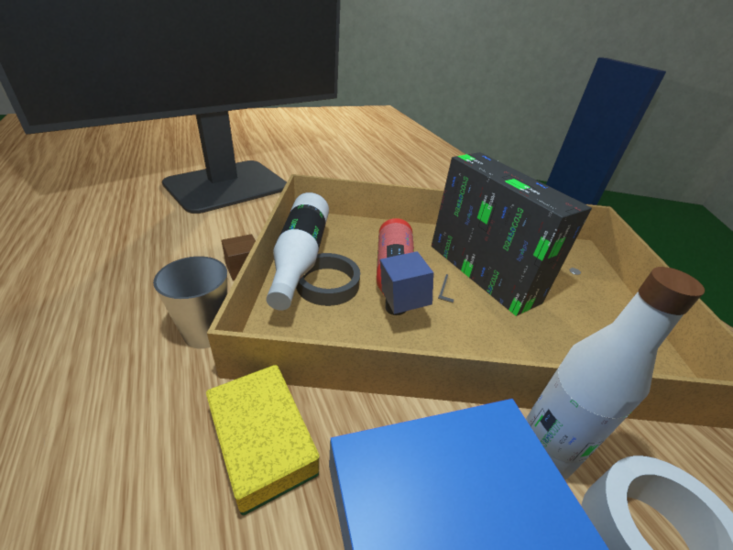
Determine whether the sponge at (262,438) is positioned farther from the camera than the cup at (192,283). Yes or no?

no

Determine whether the point at (382,234) is positioned farther from the camera than the bottle at (609,371). Yes or no?

yes

Determine whether the point at (194,28) is positioned farther from the camera than the point at (568,243). Yes or no?

yes

Determine whether the point at (579,544) is positioned farther from the camera than the point at (256,265). Yes or no?

no

Determine whether the point at (263,184) is positioned farther from the camera than the point at (137,63). Yes or no?

yes

